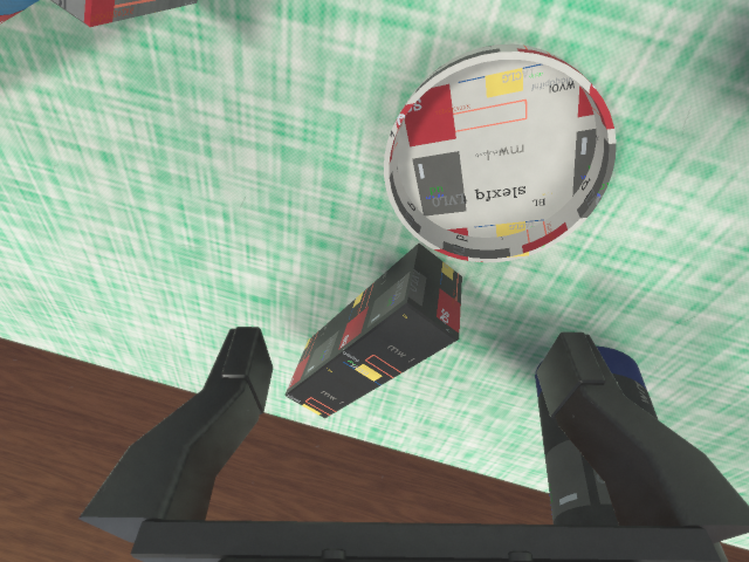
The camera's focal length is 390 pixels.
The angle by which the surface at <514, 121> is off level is 0°.
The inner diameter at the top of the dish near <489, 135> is 65 mm.
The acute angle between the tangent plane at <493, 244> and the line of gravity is 4°.
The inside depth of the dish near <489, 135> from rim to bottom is 13 mm.
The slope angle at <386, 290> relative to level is 90°.
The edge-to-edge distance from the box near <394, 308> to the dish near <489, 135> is 10 mm.
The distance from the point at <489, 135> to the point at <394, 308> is 67 mm.
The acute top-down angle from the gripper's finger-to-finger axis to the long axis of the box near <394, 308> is 54°.
